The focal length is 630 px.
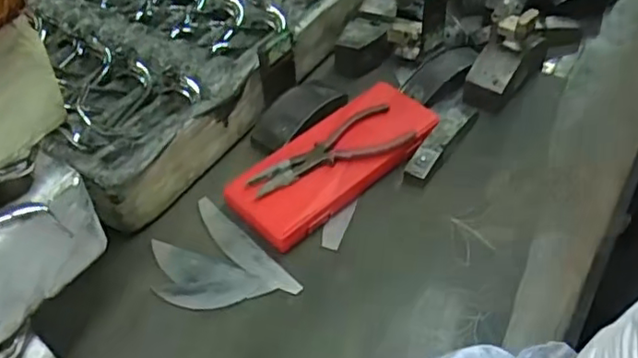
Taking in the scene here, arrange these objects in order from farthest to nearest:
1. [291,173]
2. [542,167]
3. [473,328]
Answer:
[542,167]
[291,173]
[473,328]

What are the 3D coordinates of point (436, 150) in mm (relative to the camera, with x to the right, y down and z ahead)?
(133, -33, 711)

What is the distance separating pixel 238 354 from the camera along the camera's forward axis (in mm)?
571

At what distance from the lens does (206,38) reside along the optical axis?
780 millimetres

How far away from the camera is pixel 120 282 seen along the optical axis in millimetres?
618

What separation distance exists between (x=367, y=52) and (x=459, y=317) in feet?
1.28

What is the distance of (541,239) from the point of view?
2.112 ft

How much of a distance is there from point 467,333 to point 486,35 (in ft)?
1.52

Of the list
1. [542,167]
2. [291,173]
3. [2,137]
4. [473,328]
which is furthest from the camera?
[542,167]

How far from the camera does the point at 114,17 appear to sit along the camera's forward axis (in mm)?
813

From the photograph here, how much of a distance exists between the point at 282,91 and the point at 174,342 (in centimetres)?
32.4

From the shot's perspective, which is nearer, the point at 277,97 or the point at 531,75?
the point at 277,97

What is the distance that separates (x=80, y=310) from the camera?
586 mm

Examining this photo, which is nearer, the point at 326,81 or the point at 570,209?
the point at 570,209

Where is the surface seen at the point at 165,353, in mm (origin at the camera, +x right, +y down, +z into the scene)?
(-137, 157, 577)

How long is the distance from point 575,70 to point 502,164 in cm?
22.1

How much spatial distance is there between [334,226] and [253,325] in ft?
0.45

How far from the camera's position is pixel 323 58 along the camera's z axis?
0.87 meters

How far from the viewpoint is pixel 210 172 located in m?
0.71

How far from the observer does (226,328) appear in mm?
591

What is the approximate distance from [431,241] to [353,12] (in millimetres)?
379

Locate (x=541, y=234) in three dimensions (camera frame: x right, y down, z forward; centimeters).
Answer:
(23.1, 5.7, 65.0)

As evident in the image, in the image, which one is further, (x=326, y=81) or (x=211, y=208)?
(x=326, y=81)
